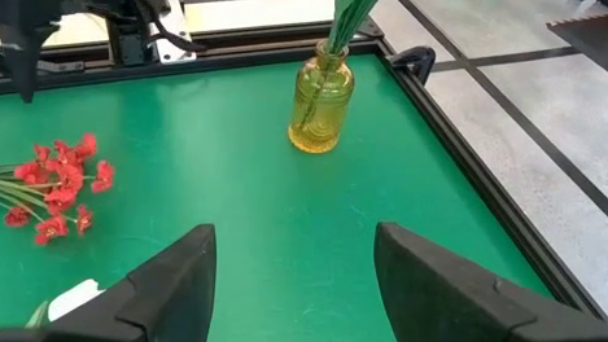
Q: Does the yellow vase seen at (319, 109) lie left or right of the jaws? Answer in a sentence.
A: To bring the tool in line with the yellow vase seen at (319, 109), nudge it right.
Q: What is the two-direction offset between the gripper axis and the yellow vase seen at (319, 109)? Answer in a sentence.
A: To center the yellow vase seen at (319, 109) on the tool axis, the gripper moves 67 millimetres right and 40 millimetres down.
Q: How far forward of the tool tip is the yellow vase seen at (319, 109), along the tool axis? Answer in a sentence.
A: To be level with the yellow vase seen at (319, 109), the gripper must still advance 374 millimetres.
